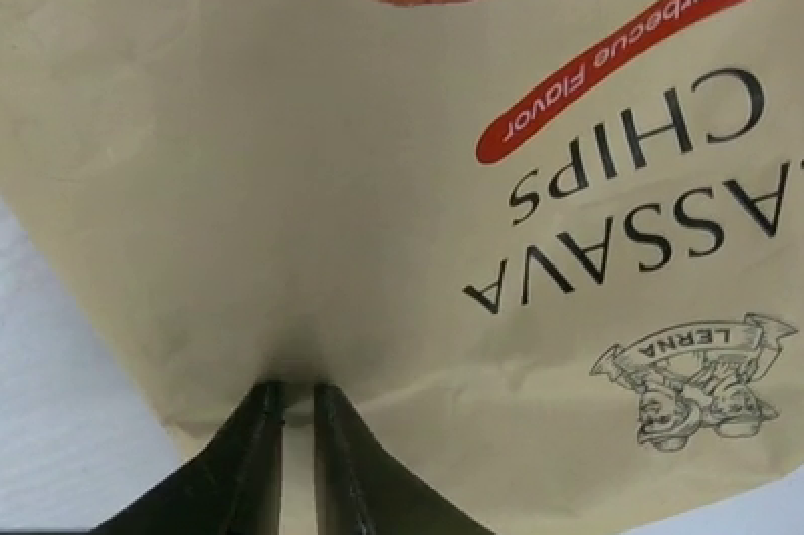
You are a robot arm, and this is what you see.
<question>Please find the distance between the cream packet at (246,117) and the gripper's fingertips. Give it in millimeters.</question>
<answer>Looks like 56 mm.</answer>
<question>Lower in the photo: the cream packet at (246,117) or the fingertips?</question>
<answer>In the photo, the fingertips appear lower than the cream packet at (246,117).</answer>
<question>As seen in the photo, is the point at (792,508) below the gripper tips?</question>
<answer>Yes.</answer>
